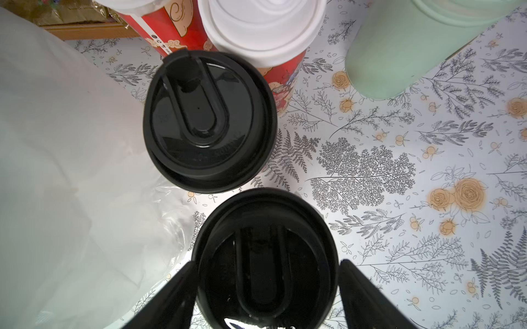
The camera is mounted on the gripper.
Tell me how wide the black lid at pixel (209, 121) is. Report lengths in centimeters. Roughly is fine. 8 cm.
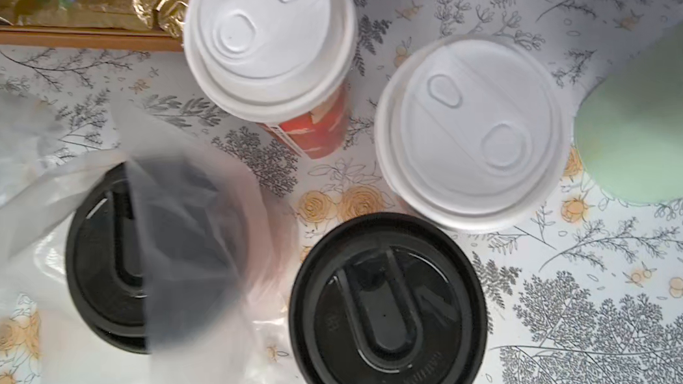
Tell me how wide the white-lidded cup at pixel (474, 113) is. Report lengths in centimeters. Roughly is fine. 9 cm.
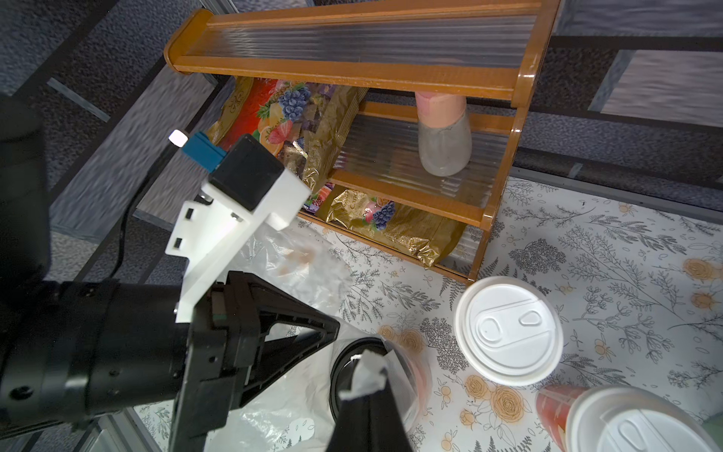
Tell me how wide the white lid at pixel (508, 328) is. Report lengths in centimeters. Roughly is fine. 8 cm.
